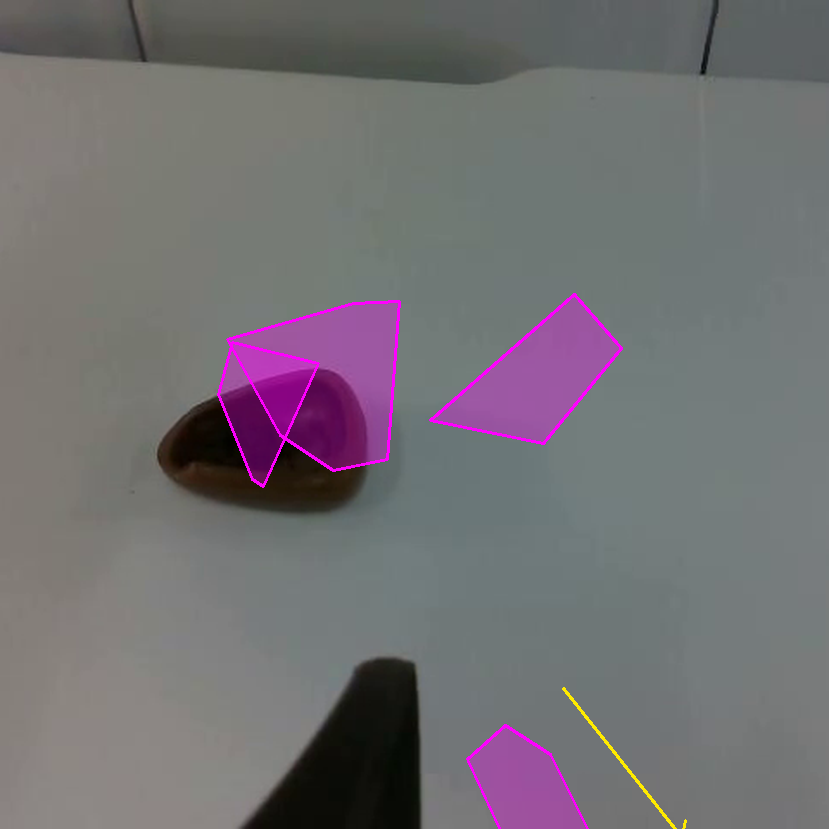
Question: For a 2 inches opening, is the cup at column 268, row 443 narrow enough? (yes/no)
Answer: No.

